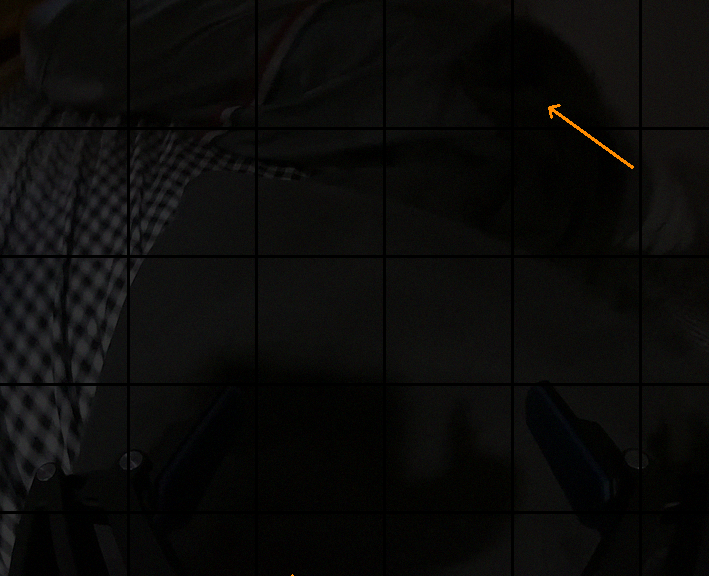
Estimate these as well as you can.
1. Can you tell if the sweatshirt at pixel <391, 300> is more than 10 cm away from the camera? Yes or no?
yes
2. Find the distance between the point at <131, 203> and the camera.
Its depth is about 20.8 cm.
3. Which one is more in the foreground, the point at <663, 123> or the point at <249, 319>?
That would be the point at <249, 319>.
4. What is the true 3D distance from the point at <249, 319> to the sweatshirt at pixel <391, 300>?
Roughly 6.2 cm in a straight line.
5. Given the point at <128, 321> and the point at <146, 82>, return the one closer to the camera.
Closer: the point at <128, 321>
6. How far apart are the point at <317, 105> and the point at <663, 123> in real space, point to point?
Roughly 123.3 cm.
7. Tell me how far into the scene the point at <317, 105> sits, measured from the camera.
It's about 24.3 cm away.
